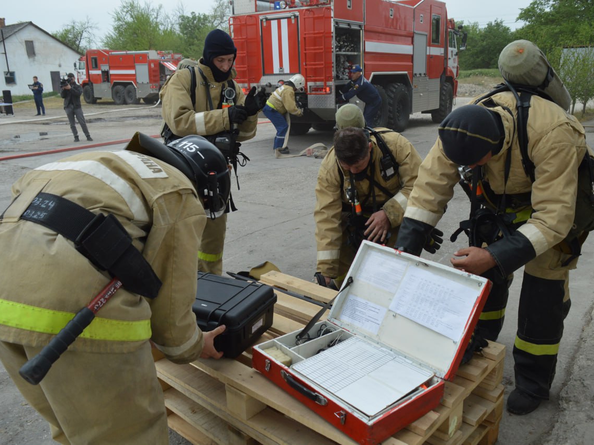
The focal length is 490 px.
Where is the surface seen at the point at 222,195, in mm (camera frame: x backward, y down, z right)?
(-2047, -113, -307)

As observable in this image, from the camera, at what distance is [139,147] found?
71.9 inches

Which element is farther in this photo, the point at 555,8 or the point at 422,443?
the point at 555,8

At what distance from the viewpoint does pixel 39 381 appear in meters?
1.36

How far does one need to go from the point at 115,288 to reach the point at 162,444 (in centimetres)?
63

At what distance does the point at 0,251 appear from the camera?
1.48 m

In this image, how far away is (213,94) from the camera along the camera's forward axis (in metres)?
4.12

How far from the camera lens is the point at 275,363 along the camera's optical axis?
1.96 metres

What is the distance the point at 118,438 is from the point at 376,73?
35.2 ft

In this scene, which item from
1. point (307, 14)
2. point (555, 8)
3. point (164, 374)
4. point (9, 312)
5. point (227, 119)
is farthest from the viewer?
point (555, 8)

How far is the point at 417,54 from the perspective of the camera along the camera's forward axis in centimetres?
1282

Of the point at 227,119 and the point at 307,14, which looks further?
the point at 307,14

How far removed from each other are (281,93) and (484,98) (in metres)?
7.59

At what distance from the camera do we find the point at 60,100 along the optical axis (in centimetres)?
3465

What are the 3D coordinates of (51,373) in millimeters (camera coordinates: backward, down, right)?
(-1545, 466, -760)

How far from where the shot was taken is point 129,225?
5.10ft

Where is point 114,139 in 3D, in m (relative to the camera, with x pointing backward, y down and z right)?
(-13.36, -2.22, -4.89)

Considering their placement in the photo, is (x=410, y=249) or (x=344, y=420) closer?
(x=344, y=420)

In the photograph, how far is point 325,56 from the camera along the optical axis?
9.74 meters

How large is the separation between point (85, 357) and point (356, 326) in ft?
4.04

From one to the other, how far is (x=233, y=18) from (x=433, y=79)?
606cm

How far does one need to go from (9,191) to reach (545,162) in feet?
25.7

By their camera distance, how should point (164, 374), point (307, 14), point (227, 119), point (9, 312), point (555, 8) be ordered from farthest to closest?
point (555, 8) > point (307, 14) > point (227, 119) > point (164, 374) > point (9, 312)
